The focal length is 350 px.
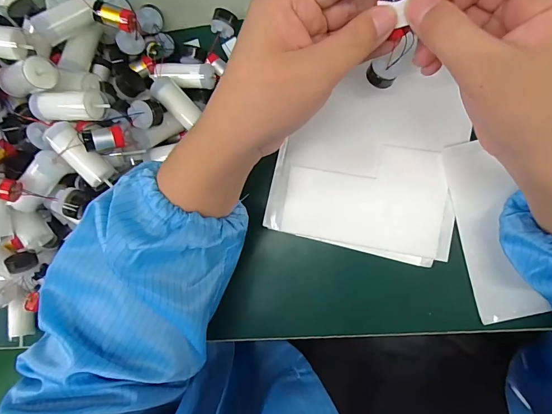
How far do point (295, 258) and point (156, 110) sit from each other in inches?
6.95

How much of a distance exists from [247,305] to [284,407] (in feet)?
0.298

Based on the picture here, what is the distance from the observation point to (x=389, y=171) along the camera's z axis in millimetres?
297

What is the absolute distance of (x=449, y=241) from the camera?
0.940 feet

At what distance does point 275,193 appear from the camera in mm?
316

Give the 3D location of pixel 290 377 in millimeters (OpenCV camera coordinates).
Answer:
(13, 148, 304)

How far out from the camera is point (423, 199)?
29.2 cm

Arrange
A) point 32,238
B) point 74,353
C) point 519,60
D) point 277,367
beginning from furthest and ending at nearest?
point 277,367 > point 32,238 > point 74,353 > point 519,60

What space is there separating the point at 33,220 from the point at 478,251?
36.2 centimetres

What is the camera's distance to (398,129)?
0.290 meters

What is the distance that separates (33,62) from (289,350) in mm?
316

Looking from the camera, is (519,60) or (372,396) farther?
(372,396)

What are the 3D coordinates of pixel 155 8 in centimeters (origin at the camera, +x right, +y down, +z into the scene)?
(-11.0, -18.2, 32.4)

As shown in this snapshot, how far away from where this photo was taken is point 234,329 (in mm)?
318

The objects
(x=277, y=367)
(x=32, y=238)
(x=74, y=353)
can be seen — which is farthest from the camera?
(x=277, y=367)

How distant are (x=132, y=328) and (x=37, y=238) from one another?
0.111 metres

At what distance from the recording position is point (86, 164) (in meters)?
0.255

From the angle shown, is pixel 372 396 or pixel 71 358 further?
pixel 372 396

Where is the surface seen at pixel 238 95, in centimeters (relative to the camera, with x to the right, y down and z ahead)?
(-2.1, -6.4, 20.2)

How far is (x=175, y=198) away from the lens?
227mm

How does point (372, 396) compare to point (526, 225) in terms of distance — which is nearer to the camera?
point (526, 225)

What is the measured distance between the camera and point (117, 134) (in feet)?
0.835

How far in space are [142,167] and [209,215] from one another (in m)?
0.065
